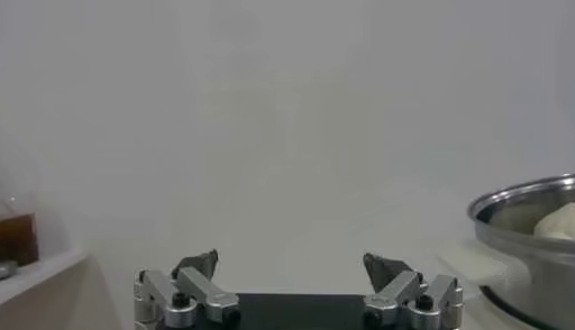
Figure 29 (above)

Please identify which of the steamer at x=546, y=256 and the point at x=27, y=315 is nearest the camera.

the steamer at x=546, y=256

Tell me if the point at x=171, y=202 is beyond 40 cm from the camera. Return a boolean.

true

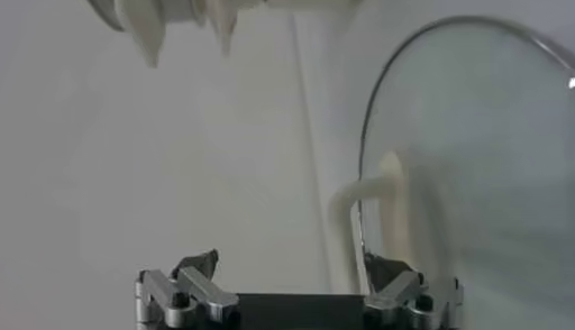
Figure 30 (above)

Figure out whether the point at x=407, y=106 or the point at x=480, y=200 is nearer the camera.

the point at x=480, y=200

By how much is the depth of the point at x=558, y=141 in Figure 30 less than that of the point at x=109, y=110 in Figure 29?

49.3 cm

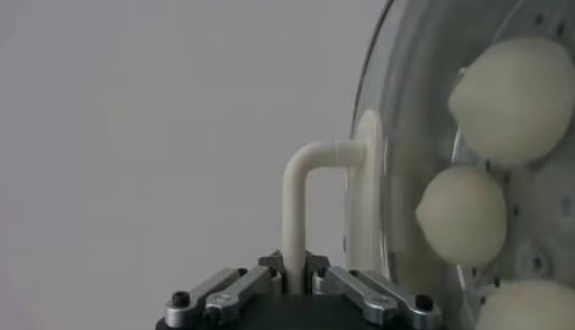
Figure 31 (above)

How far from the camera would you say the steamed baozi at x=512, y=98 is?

25.1 cm

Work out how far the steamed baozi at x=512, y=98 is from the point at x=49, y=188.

52.7 cm

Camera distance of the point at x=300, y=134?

51.9 cm

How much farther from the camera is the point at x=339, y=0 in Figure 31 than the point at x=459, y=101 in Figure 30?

31.5 cm

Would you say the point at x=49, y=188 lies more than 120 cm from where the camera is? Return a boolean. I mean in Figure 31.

false

